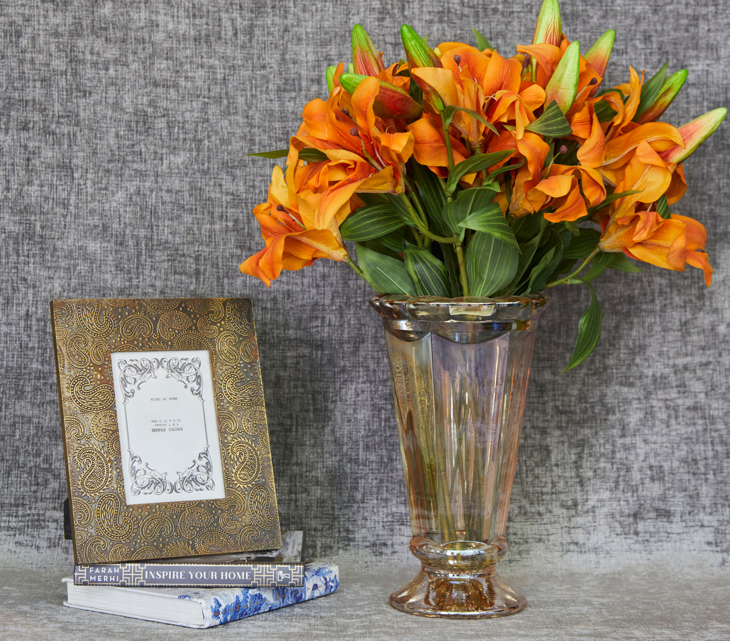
The brass photo frame: how wide?
Answer:
23.2 centimeters
The white photo insert: how wide?
Answer:
11.1 centimeters
Let me know the depth of the stack of books.
Answer:
113.8 centimeters
Looking at this picture, how long is the blue and white patterned book @ 201,600?
Answer:
29.3 centimeters
I need the length of the stack of books.
Answer:
29.2 centimeters
What is the length of the peach glass vase @ 460,441 at its widest or tallest, whichever is longer?
Answer:
34.5 centimeters
